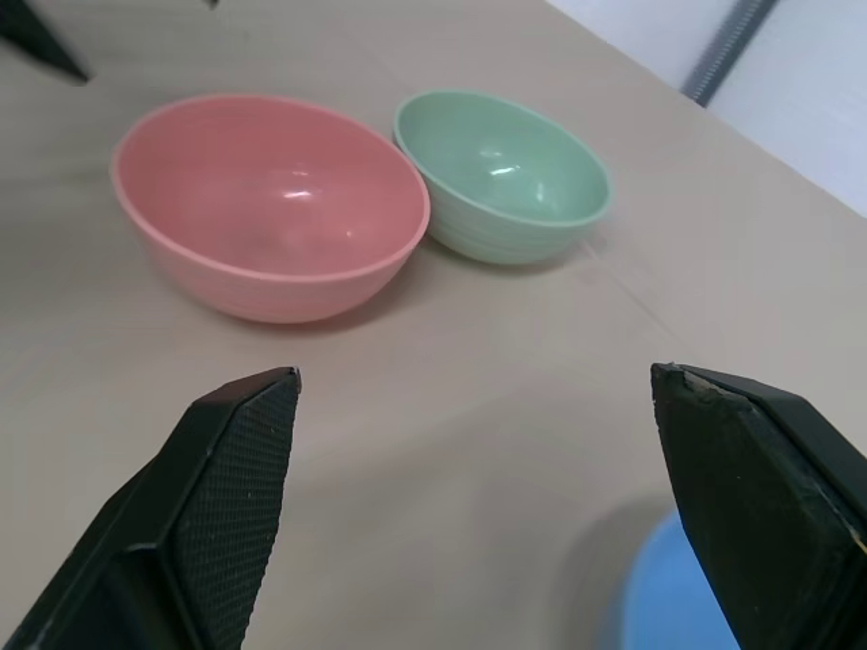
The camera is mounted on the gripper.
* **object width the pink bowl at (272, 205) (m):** 0.13
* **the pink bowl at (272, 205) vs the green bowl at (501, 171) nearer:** pink bowl
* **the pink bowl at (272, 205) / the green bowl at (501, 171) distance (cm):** 17
